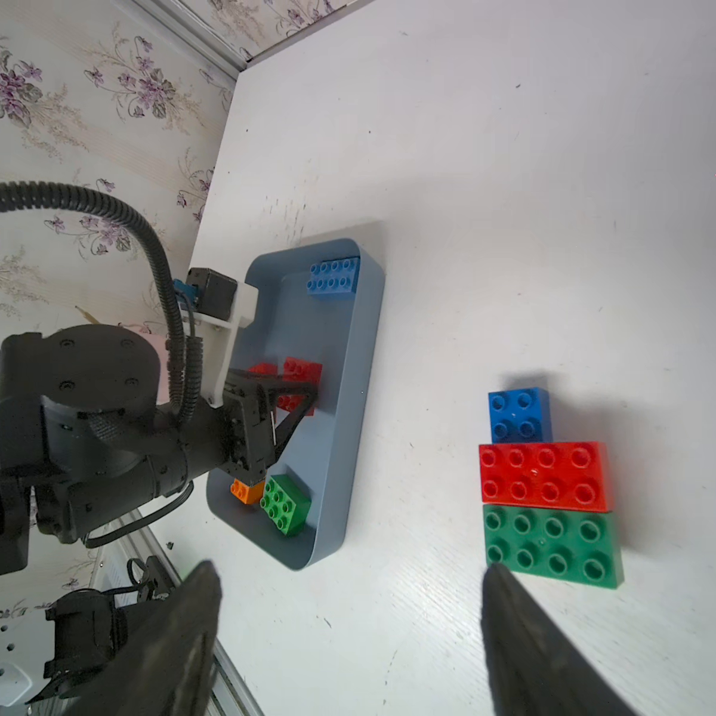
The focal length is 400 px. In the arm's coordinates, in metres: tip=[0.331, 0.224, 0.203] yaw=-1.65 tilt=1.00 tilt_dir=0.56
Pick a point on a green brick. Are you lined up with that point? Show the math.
Green brick: pixel (555, 544)
Going straight down, the gripper lands at: (554, 529)
Offset right in the picture: about -0.001 m
Offset up in the picture: about -0.007 m
Picture right, in the arm's axes = (cos(yaw), sin(yaw)) = (cos(-1.65), sin(-1.65)) = (-0.079, -0.997)
Picture up, in the arm's axes = (-sin(yaw), cos(yaw)) = (0.997, -0.079)
Move = offset right * picture right + offset up * picture up = -0.001 * (-0.079, -0.997) + (-0.007) * (0.997, -0.079) = (-0.007, 0.002) m
Target = tip + move = (0.331, 0.224) + (-0.007, 0.002) = (0.324, 0.226) m
Distance to move = sqrt((-0.007)^2 + 0.002^2) = 0.007 m
Lined up (within 0.02 m)? 0.007 < 0.02, so yes
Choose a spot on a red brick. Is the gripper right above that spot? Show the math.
Red brick: pixel (543, 475)
Going straight down, the gripper lands at: (554, 529)
Offset right in the picture: about -0.003 m
Offset up in the picture: about 0.025 m
Picture right, in the arm's axes = (cos(yaw), sin(yaw)) = (cos(-1.65), sin(-1.65)) = (-0.079, -0.997)
Picture up, in the arm's axes = (-sin(yaw), cos(yaw)) = (0.997, -0.079)
Move = offset right * picture right + offset up * picture up = -0.003 * (-0.079, -0.997) + 0.025 * (0.997, -0.079) = (0.025, 0.001) m
Target = tip + move = (0.331, 0.224) + (0.025, 0.001) = (0.356, 0.225) m
Distance to move = sqrt(0.025^2 + 0.001^2) = 0.025 m
Lined up (within 0.02 m)? 0.025 >= 0.02, so no
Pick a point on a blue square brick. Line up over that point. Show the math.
Blue square brick: pixel (519, 413)
Going straight down, the gripper lands at: (554, 529)
Offset right in the picture: about -0.019 m
Offset up in the picture: about 0.060 m
Picture right, in the arm's axes = (cos(yaw), sin(yaw)) = (cos(-1.65), sin(-1.65)) = (-0.079, -0.997)
Picture up, in the arm's axes = (-sin(yaw), cos(yaw)) = (0.997, -0.079)
Move = offset right * picture right + offset up * picture up = -0.019 * (-0.079, -0.997) + 0.060 * (0.997, -0.079) = (0.061, 0.014) m
Target = tip + move = (0.331, 0.224) + (0.061, 0.014) = (0.392, 0.238) m
Distance to move = sqrt(0.061^2 + 0.014^2) = 0.063 m
Already lined up (within 0.02 m)? 0.063 >= 0.02, so no
